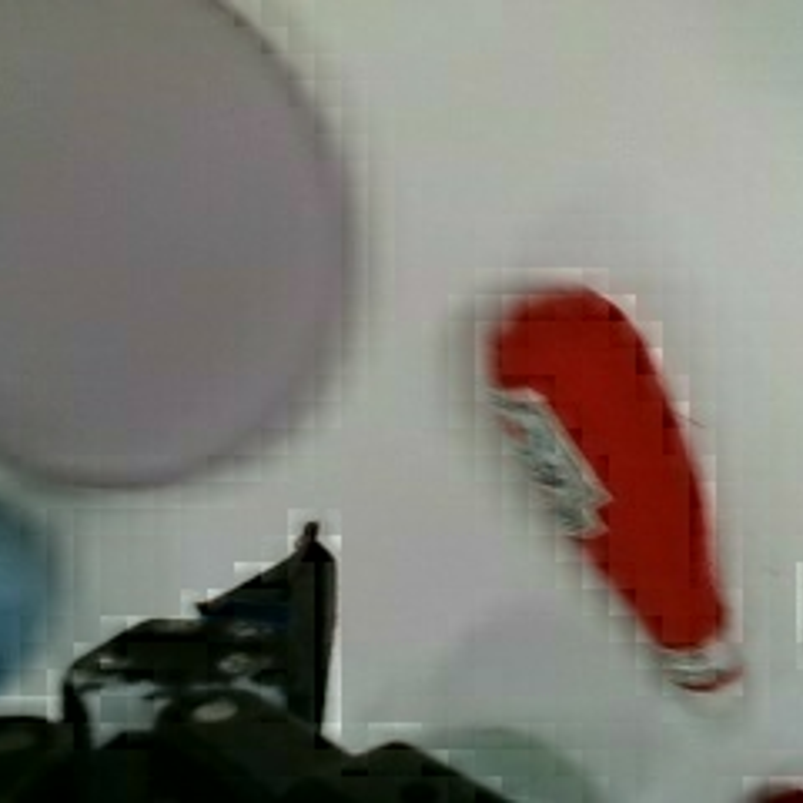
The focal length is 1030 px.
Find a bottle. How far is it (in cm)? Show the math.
Location: (613, 480)
Opposite edges: (526, 291), (722, 683)
Span in pixels = √((722 − 526)² + (683 − 291)²) = 438 px
True span ≈ 19.0 cm
Distance from the camera = focal length × true span ÷ span in pixels = 1030 × 19.0 ÷ 438 = 44.7 cm
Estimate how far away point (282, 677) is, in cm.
11.2
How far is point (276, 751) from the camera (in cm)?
9.5
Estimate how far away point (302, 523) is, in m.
0.445
